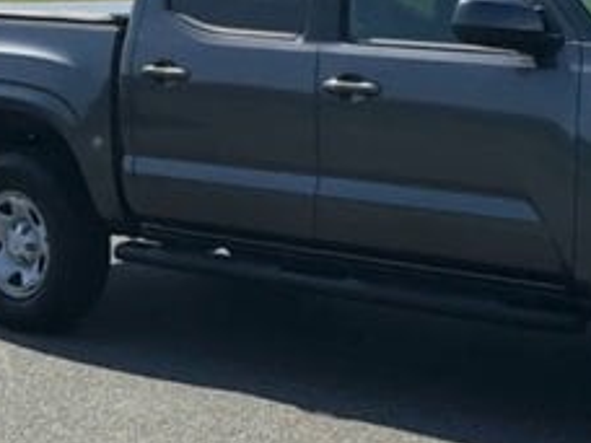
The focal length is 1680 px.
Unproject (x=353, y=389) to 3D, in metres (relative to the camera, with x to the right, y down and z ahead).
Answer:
(0.23, 0.67, 6.66)

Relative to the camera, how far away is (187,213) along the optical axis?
22.7 ft

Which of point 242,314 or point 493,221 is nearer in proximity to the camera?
point 493,221

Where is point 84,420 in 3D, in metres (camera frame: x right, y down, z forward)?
(-0.77, 0.73, 6.30)

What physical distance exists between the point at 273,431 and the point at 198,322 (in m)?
1.87

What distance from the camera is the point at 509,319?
5867 millimetres

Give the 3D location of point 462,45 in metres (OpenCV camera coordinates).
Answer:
(0.60, -0.64, 6.04)

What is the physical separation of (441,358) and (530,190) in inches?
61.4

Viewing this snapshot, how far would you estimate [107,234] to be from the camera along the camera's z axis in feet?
24.5

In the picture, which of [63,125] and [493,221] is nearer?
[493,221]

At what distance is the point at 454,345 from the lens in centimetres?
736

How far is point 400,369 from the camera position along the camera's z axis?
6967mm

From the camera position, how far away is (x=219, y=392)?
667 centimetres

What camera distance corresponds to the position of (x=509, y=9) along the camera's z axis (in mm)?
5600

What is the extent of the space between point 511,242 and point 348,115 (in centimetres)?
85

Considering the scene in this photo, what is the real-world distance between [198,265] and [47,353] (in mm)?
889

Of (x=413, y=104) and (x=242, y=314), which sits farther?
(x=242, y=314)

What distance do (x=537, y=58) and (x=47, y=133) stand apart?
2.65m

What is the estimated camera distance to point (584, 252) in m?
5.65

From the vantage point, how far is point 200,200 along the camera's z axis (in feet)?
22.4

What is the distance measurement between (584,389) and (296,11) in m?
1.88
